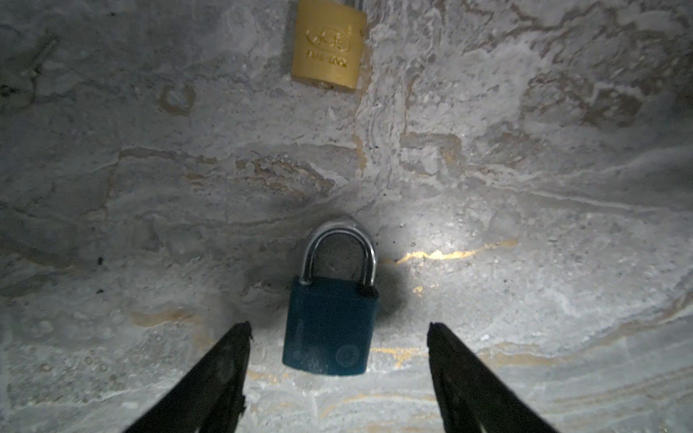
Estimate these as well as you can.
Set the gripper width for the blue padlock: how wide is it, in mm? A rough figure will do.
36mm

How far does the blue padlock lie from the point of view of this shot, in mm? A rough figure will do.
100mm

